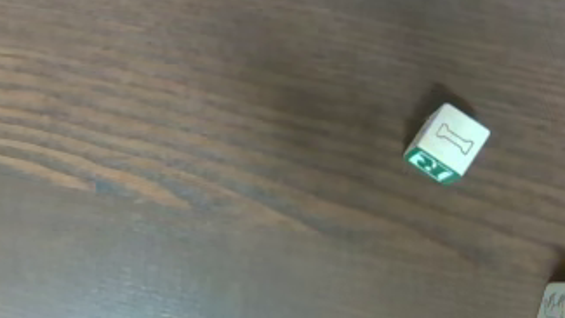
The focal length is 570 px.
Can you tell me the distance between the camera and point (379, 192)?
13.55 inches

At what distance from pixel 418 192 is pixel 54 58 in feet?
0.775

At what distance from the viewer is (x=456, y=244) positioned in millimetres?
342

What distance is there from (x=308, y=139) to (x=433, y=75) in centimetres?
8.7

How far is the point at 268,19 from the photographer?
1.189ft

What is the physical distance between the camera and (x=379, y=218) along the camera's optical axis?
341 mm

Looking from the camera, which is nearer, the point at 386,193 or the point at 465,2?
the point at 386,193

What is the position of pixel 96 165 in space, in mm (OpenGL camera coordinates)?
(-113, -4, -331)

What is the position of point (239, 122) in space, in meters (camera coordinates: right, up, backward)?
(-0.027, 0.022, -0.346)

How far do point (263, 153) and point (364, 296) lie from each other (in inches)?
4.02

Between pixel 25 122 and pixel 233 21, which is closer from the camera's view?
pixel 25 122

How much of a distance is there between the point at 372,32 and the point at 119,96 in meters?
0.162

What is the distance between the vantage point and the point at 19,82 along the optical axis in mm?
338

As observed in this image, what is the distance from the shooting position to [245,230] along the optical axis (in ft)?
1.087

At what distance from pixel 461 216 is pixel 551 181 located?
0.192 feet

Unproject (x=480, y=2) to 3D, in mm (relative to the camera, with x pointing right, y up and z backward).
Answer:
(121, 96, -378)

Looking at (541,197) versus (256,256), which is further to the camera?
(541,197)

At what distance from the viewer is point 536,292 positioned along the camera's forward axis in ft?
1.115

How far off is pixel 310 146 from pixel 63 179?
150mm

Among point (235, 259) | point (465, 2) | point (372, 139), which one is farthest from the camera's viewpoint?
point (465, 2)

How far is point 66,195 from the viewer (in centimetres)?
32.6

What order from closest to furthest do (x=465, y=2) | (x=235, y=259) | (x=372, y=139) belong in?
(x=235, y=259) → (x=372, y=139) → (x=465, y=2)

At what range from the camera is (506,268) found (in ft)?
1.120
